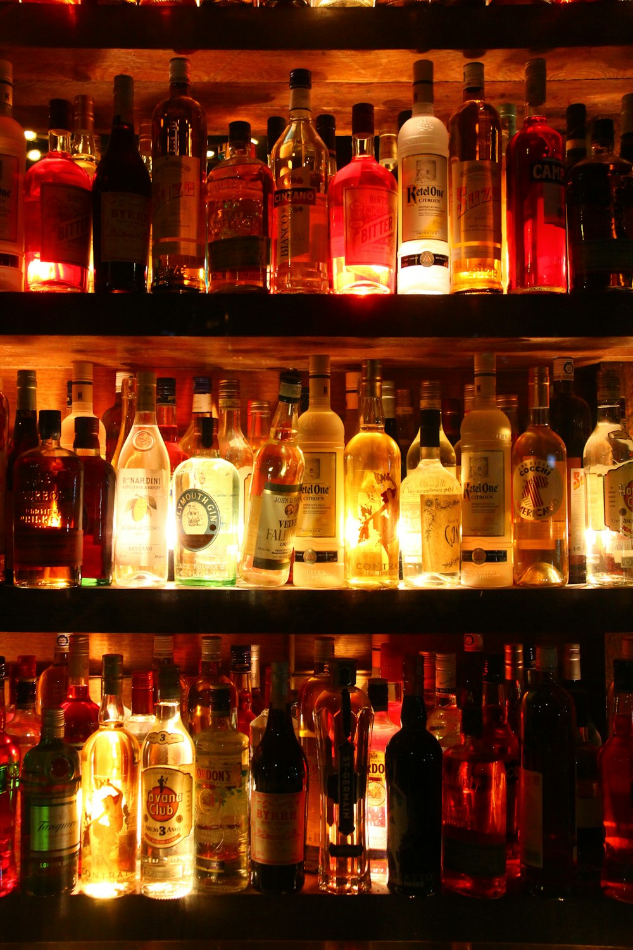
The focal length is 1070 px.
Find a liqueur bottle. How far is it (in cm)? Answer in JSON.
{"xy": [547, 783], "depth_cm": 139.6}
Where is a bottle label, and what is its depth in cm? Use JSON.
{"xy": [475, 210], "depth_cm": 139.6}
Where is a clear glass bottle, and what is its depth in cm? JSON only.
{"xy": [110, 794], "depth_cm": 141.0}
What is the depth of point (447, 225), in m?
1.42
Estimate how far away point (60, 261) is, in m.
1.40
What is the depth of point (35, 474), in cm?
140.2
